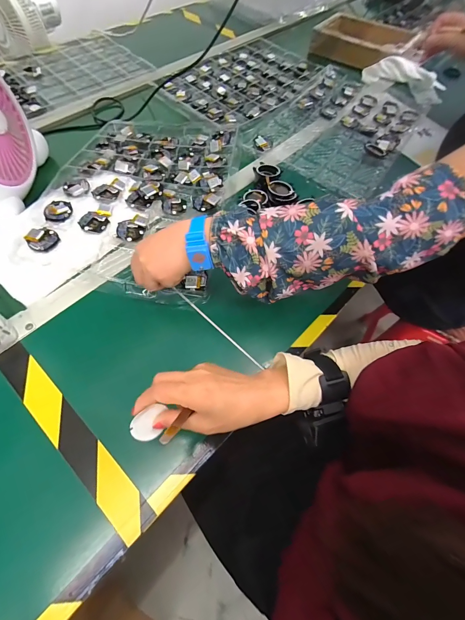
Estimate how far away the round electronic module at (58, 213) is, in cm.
47.4
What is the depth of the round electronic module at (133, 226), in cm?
48.5
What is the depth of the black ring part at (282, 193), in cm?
54.1
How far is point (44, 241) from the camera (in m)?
0.443
